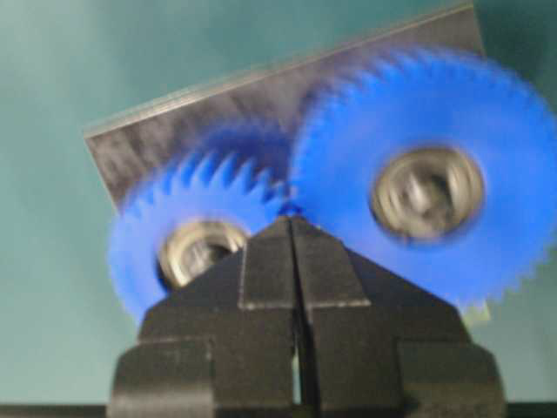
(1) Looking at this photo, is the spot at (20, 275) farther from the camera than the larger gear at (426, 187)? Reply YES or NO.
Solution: YES
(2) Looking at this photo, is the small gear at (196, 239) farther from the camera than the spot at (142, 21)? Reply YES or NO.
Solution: NO
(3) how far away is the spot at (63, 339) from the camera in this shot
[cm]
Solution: 26.8 cm
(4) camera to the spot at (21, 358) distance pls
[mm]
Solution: 274 mm
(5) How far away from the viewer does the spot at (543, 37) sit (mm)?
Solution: 199 mm
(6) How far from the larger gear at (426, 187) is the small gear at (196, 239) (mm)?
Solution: 71 mm
